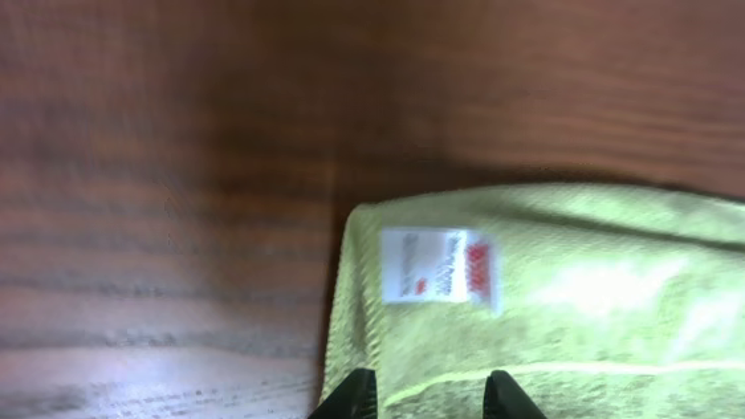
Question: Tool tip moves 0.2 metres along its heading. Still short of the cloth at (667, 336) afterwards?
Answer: No

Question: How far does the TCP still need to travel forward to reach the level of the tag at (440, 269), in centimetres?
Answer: 5.8 centimetres

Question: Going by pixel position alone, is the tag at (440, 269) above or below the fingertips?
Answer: Above

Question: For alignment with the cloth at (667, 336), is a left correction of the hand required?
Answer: No

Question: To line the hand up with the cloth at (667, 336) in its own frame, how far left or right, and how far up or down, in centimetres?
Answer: Right by 11.1 centimetres and down by 5.4 centimetres

